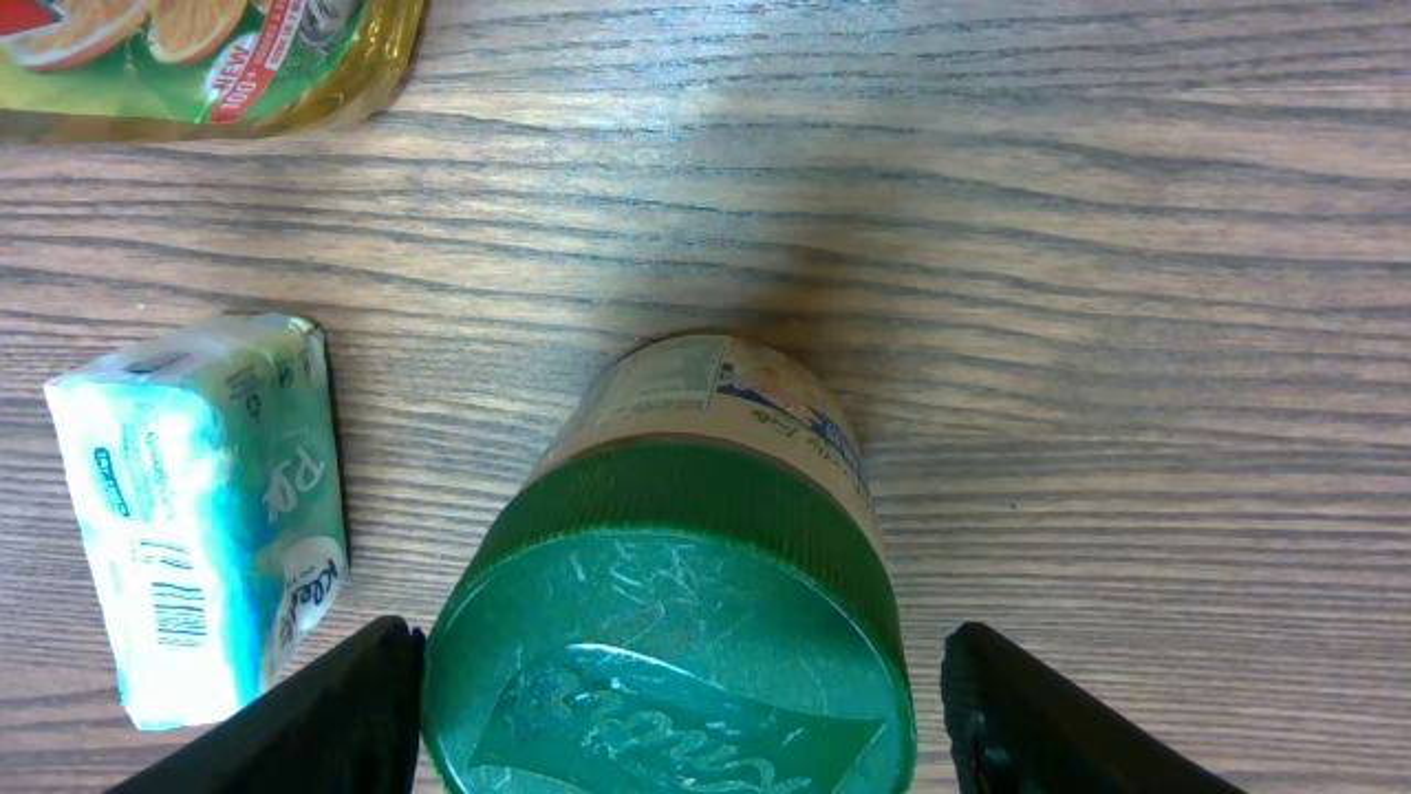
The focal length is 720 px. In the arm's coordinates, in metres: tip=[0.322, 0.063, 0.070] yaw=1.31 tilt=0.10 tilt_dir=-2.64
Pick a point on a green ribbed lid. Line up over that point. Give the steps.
Green ribbed lid: at (664, 649)
Going straight down, the gripper lands at: (697, 656)
Gap right in the picture ≈ -0.004 m
Gap up in the picture ≈ 0.009 m
Picture right, in the arm's axes = (cos(yaw), sin(yaw)) = (cos(1.31), sin(1.31)) = (0.258, 0.966)
Picture up, in the arm's axes = (-sin(yaw), cos(yaw)) = (-0.966, 0.258)
Move = gap right · picture right + gap up · picture up = -0.004 · (0.258, 0.966) + 0.009 · (-0.966, 0.258) = (-0.010, -0.002) m
Target = tip + move = (0.322, 0.063) + (-0.010, -0.002) = (0.312, 0.061) m
Length of the move = √((-0.010)² + (-0.002)²) = 0.010 m
Lined up before moving (within 0.02 m)? 0.010 < 0.02, so yes
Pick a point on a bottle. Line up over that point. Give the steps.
Bottle: at (124, 69)
Going straight down, the gripper lands at: (697, 656)
Gap right in the picture ≈ -0.074 m
Gap up in the picture ≈ 0.072 m
Picture right, in the arm's axes = (cos(yaw), sin(yaw)) = (cos(1.31), sin(1.31)) = (0.258, 0.966)
Picture up, in the arm's axes = (-sin(yaw), cos(yaw)) = (-0.966, 0.258)
Move = gap right · picture right + gap up · picture up = -0.074 · (0.258, 0.966) + 0.072 · (-0.966, 0.258) = (-0.089, -0.053) m
Target = tip + move = (0.322, 0.063) + (-0.089, -0.053) = (0.233, 0.010) m
Length of the move = √((-0.089)² + (-0.053)²) = 0.104 m
Lined up before moving (within 0.02 m)? 0.104 ≥ 0.02, so no
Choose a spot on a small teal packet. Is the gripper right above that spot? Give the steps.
Small teal packet: at (192, 420)
Going straight down, the gripper lands at: (697, 656)
Gap right in the picture ≈ -0.094 m
Gap up in the picture ≈ 0.016 m
Picture right, in the arm's axes = (cos(yaw), sin(yaw)) = (cos(1.31), sin(1.31)) = (0.258, 0.966)
Picture up, in the arm's axes = (-sin(yaw), cos(yaw)) = (-0.966, 0.258)
Move = gap right · picture right + gap up · picture up = -0.094 · (0.258, 0.966) + 0.016 · (-0.966, 0.258) = (-0.040, -0.087) m
Target = tip + move = (0.322, 0.063) + (-0.040, -0.087) = (0.282, -0.024) m
Length of the move = √((-0.040)² + (-0.087)²) = 0.096 m
Lined up (within 0.02 m)? 0.096 ≥ 0.02, so no
